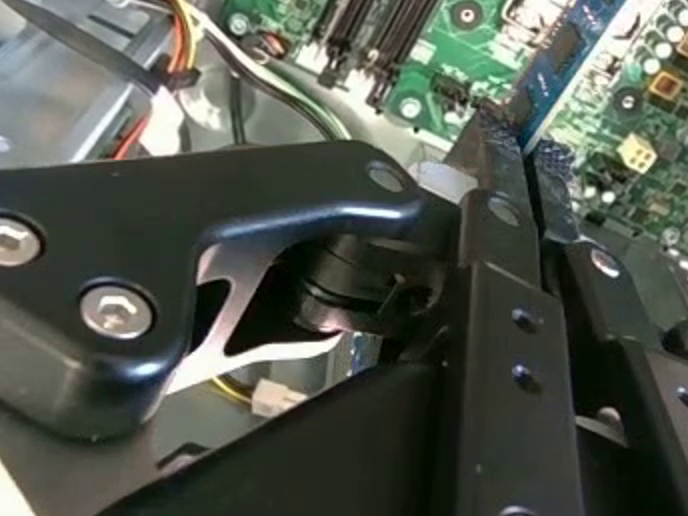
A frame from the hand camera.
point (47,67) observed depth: 226 millimeters
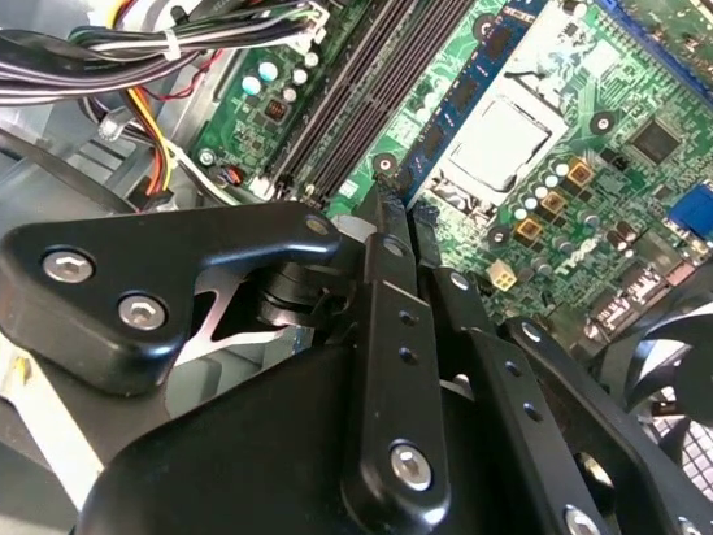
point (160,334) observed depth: 70 millimeters
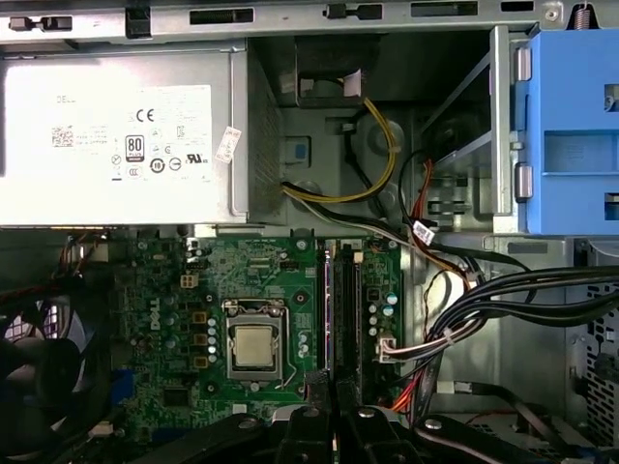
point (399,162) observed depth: 311 millimeters
